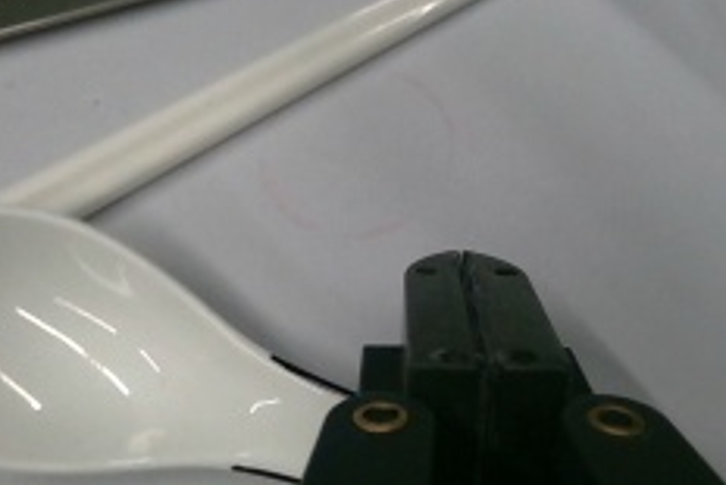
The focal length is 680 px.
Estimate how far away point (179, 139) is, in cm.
14.2
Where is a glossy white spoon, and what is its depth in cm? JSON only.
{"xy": [45, 352], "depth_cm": 9.9}
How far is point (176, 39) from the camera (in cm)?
15.2
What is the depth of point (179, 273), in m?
0.130
